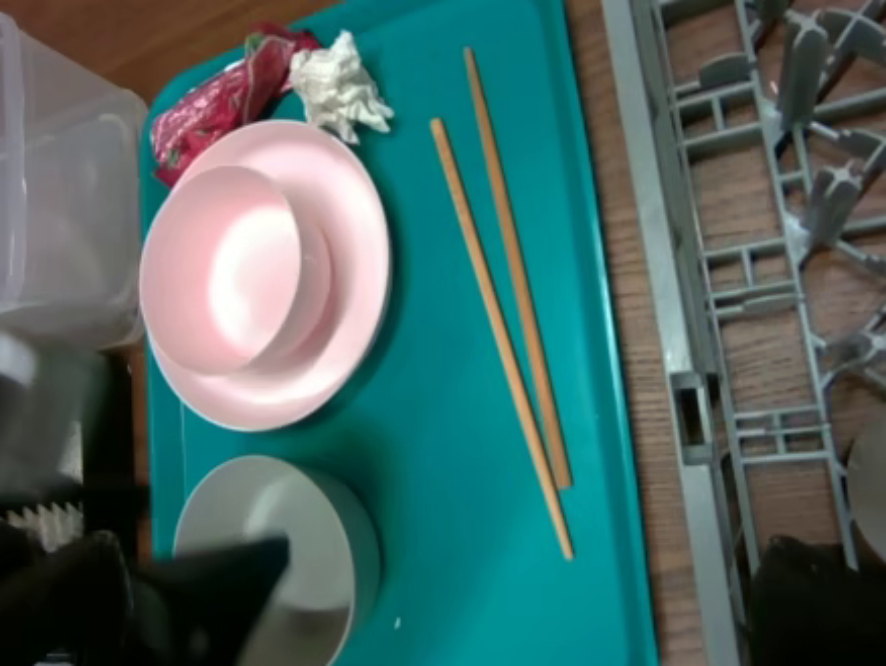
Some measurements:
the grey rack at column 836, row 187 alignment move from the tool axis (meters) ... right 0.123, up 0.027
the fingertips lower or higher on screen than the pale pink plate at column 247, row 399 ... lower
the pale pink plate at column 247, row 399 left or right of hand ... left
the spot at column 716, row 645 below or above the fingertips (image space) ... below
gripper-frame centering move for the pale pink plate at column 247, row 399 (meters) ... left 0.117, down 0.133
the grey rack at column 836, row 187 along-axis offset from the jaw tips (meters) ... 0.130
